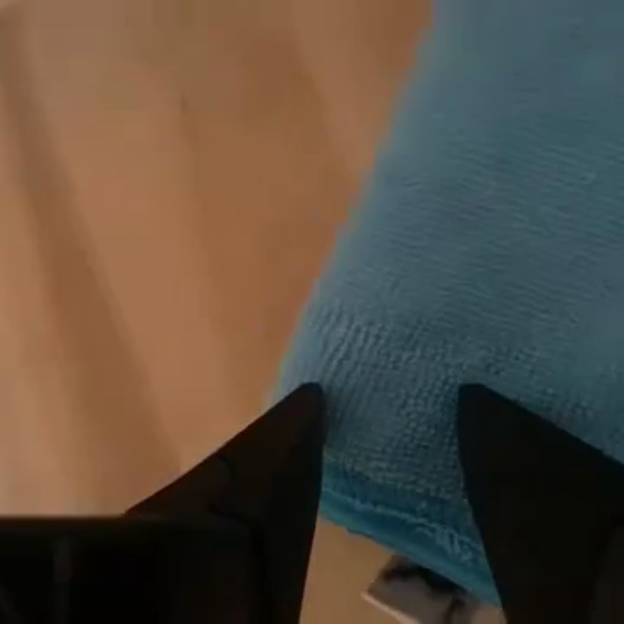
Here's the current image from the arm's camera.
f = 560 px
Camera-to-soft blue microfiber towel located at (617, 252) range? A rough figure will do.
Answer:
109 mm
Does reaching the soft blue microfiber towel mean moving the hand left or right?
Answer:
Right
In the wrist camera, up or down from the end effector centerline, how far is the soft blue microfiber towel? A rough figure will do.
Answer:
30 mm up
